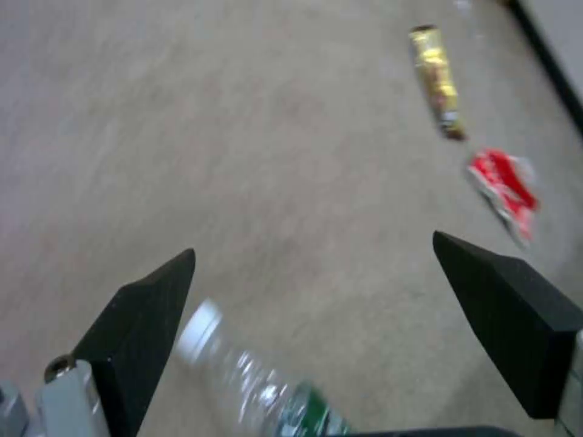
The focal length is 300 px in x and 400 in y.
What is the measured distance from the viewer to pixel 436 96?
58.4 cm

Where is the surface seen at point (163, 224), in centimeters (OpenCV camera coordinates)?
(-10.7, 0.6, 25.3)

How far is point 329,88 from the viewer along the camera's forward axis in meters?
0.435

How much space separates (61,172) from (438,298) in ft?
1.380

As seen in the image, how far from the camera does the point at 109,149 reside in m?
0.251

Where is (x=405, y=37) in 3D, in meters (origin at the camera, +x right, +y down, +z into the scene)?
(0.243, -0.281, 0.630)

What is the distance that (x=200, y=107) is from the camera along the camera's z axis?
31.1 centimetres

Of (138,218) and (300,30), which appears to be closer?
(138,218)

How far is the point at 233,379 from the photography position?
0.237m

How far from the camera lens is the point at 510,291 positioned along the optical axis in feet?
0.283

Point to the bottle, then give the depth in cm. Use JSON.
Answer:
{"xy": [254, 383], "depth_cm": 24.4}

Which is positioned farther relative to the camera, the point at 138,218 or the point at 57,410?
the point at 138,218

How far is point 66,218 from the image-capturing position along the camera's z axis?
0.718ft

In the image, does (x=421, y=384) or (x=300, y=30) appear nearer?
(x=421, y=384)

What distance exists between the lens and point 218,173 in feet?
0.971

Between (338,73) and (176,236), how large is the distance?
0.320m

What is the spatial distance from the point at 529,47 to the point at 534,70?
0.406 ft

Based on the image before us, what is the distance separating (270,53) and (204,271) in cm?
24.7
